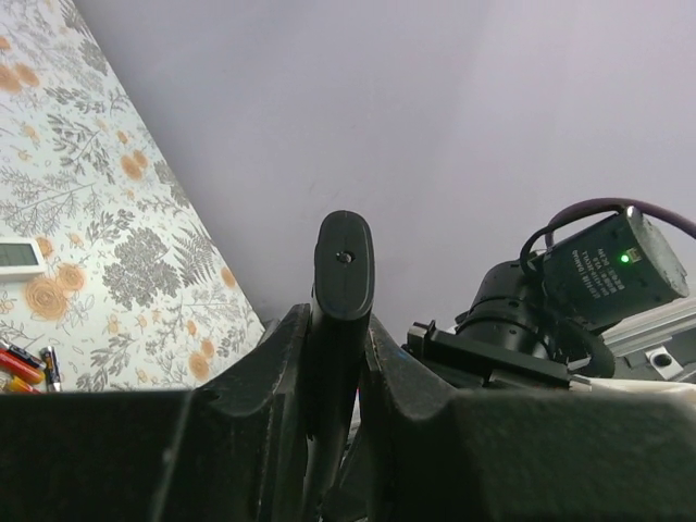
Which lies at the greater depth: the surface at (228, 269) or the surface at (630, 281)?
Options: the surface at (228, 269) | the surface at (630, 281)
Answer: the surface at (228, 269)
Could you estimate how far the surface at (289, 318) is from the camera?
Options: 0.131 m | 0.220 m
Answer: 0.131 m
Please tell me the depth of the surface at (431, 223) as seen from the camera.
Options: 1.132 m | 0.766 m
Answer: 0.766 m
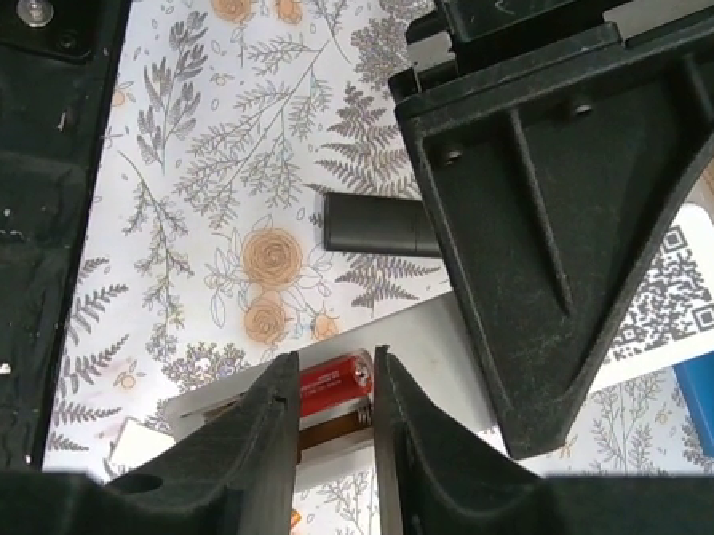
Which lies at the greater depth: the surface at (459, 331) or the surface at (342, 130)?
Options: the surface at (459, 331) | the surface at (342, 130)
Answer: the surface at (342, 130)
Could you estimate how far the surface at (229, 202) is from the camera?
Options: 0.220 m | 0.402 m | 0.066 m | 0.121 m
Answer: 0.402 m
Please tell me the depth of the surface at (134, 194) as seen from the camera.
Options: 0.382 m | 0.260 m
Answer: 0.382 m
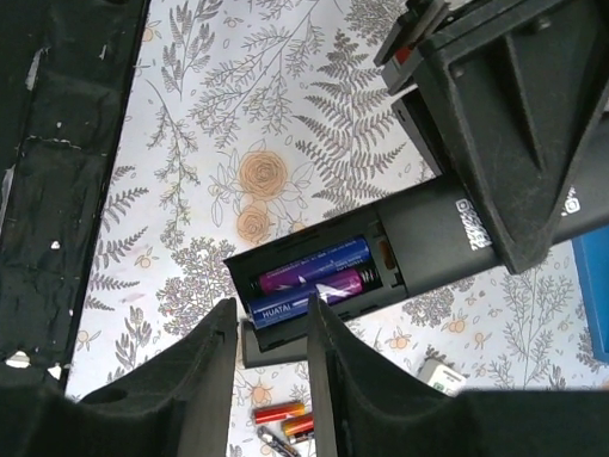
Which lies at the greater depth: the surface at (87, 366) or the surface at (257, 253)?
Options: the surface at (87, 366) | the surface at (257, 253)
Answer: the surface at (87, 366)
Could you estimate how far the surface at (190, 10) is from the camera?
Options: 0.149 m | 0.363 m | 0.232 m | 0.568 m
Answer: 0.363 m
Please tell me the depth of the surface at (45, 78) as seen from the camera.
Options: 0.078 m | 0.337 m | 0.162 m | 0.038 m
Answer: 0.337 m
